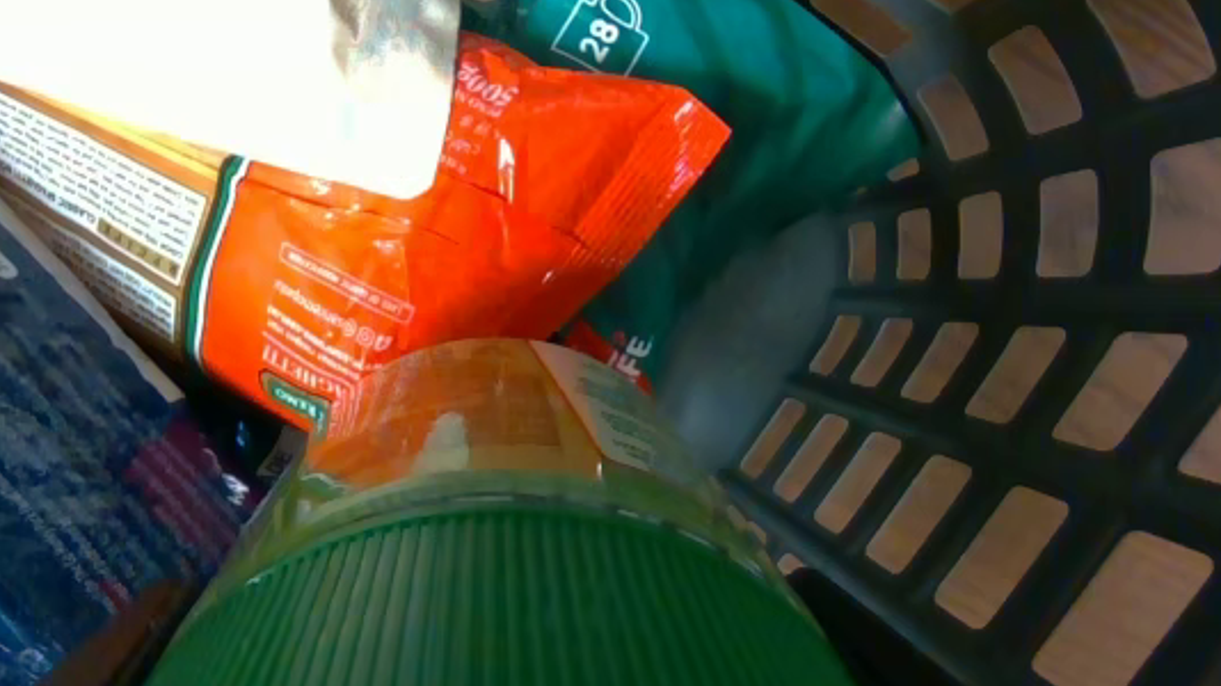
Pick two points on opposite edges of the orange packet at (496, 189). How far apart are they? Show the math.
Real span ≈ 10.6 cm
Edges: (192, 355), (680, 90)
Span in pixels = √((680 - 192)² + (355 - 90)²) = 555 px
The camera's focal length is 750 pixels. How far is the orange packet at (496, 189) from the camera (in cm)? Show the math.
Distance = focal length · real span / span in pixels = 750 · 10.6 / 555 = 14.3 cm
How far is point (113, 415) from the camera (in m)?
0.139
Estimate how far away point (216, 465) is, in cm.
14.5
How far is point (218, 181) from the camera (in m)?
0.136
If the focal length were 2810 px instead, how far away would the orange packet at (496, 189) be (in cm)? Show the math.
Distance = focal length · real span / span in pixels = 2810 · 10.6 / 555 = 53.7 cm
